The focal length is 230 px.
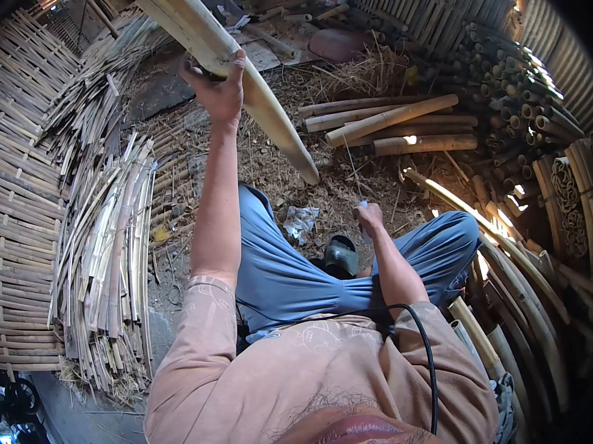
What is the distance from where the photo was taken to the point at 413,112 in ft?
3.097

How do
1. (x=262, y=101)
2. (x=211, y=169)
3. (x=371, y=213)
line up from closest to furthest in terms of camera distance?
(x=211, y=169) → (x=262, y=101) → (x=371, y=213)

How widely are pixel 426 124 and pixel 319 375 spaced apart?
3.902 feet

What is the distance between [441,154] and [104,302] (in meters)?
1.788

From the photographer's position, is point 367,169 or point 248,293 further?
point 367,169

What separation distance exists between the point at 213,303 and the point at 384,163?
3.093 feet

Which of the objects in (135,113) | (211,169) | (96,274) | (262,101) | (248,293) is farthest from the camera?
(135,113)

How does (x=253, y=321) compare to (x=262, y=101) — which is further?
(x=253, y=321)

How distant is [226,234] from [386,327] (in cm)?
38.4

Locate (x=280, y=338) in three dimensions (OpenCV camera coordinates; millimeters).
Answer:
(-23, 188, 334)

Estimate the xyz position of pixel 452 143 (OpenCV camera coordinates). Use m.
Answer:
(0.818, -0.405, 0.929)

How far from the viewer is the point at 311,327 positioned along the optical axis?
38.6cm

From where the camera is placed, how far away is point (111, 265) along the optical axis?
0.779m

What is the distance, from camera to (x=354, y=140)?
2.996ft

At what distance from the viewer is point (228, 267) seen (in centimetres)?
36.9

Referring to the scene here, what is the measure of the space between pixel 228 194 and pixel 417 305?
1.306 ft

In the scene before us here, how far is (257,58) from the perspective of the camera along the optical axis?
1.454 meters

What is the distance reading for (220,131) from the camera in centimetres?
33.9

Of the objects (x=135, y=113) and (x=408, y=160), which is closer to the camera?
(x=408, y=160)

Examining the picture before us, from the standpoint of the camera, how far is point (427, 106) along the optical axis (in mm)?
971

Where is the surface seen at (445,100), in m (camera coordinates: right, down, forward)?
(0.889, -0.710, 0.984)

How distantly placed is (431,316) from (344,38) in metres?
1.769

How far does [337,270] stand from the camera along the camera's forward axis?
74.4cm
